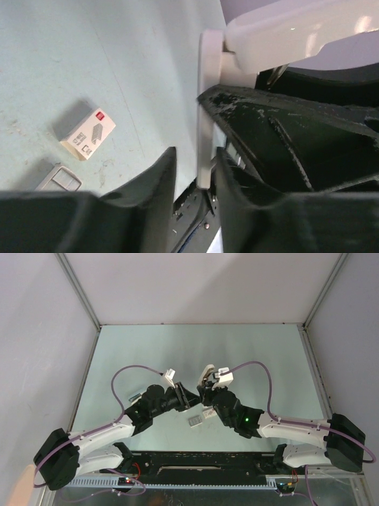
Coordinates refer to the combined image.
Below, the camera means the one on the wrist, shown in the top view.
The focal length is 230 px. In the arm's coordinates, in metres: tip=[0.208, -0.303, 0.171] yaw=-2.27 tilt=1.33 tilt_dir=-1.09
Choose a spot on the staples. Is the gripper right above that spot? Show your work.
Staples: pixel (89, 134)
Spot straight below the gripper: (196, 151)
Gap right in the image ≈ 0.017 m, ignoring height (the point only appears left of the landing spot because of the viewpoint)
Gap up in the image ≈ 0.029 m
Image right, in the arm's axes = (cos(yaw), sin(yaw)) = (cos(-2.27), sin(-2.27)) = (-0.644, -0.765)
Image up, in the arm's axes = (-sin(yaw), cos(yaw)) = (0.765, -0.644)
Move = gap right × image right + gap up × image up = 0.017 × (-0.644, -0.765) + 0.029 × (0.765, -0.644) = (0.011, -0.032) m
New position = tip + move = (0.208, -0.303) + (0.011, -0.032) = (0.219, -0.335) m
Distance to move = √(0.011² + (-0.032)²) = 0.034 m
Lined up (within 0.02 m)? 0.034 ≥ 0.02, so no
